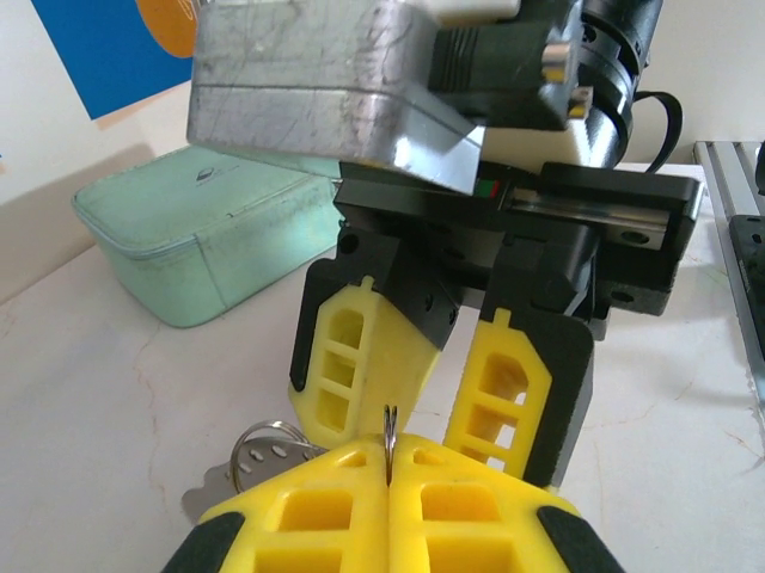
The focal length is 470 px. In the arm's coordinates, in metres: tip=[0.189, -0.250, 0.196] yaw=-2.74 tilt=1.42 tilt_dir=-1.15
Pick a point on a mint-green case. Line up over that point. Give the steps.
Mint-green case: at (197, 227)
Spot straight below the gripper: below the image
Offset right in the image ≈ -0.180 m
Offset up in the image ≈ 0.309 m
Image right, in the arm's axes = (cos(yaw), sin(yaw)) = (cos(-2.74), sin(-2.74)) = (-0.920, -0.391)
Image up, in the arm's axes = (-sin(yaw), cos(yaw)) = (0.391, -0.920)
Move = offset right × image right + offset up × image up = -0.180 × (-0.920, -0.391) + 0.309 × (0.391, -0.920) = (0.286, -0.214) m
New position = tip + move = (0.189, -0.250) + (0.286, -0.214) = (0.475, -0.464) m
Length of the move = √(0.286² + (-0.214)²) = 0.357 m
Lined up before the move (within 0.02 m)? 0.357 ≥ 0.02, so no
